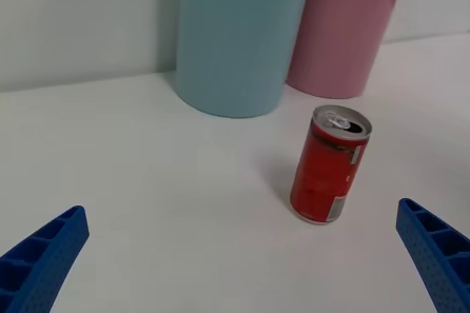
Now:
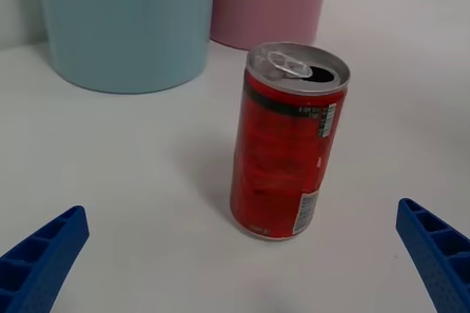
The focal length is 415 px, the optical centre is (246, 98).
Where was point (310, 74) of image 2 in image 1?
[348, 126]
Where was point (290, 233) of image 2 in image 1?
[325, 220]
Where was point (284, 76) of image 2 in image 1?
[333, 126]
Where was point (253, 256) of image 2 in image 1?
[300, 230]
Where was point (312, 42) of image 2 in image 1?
[362, 94]
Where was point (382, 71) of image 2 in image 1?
[413, 124]
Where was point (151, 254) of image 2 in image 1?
[241, 218]
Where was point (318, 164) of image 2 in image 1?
[347, 180]
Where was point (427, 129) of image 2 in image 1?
[436, 172]
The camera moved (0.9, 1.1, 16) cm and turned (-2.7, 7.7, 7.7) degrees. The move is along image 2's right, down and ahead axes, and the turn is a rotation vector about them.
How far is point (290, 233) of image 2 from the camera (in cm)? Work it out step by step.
Match in image 1: (325, 220)
Lens distortion: small
Without the rotation = (325, 220) rotated by (2.7, -7.7, -7.7) degrees = (282, 189)
Shift in y = 189 − 233 = -44 px
Pixels from centre = 189 − 98 = 91 px
Depth = (focal length × move down − pixels from centre × move ahead) / shift = (415 × 1.1 − 91 × 16) / (-44) = (456.5 − 1456) / (-44) = -999.5 / (-44) = 22.7 cm
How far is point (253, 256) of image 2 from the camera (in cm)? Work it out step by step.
Match in image 1: (300, 230)
Lens distortion: small
Without the rotation = (300, 230) rotated by (2.7, -7.7, -7.7) degrees = (259, 203)
Shift in y = 203 − 256 = -53 px
Pixels from centre = 203 − 98 = 105 px
Depth = (focal length × move down − pixels from centre × move ahead) / shift = (415 × 1.1 − 105 × 16) / (-53) = (456.5 − 1680) / (-53) = -1223.5 / (-53) = 23.1 cm
